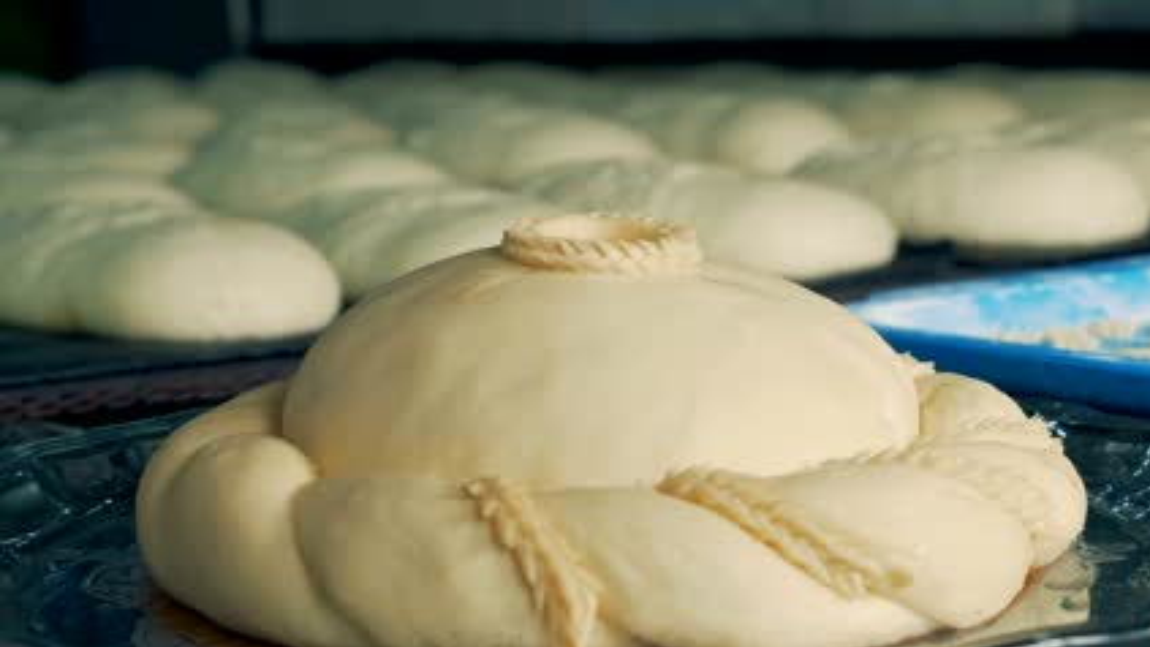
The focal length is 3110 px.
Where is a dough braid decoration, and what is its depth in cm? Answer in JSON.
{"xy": [604, 550], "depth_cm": 84.6}
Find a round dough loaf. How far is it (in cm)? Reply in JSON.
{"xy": [602, 468], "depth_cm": 88.2}
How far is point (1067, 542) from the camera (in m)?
0.910
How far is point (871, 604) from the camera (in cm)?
85.7
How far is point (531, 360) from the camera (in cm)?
90.3
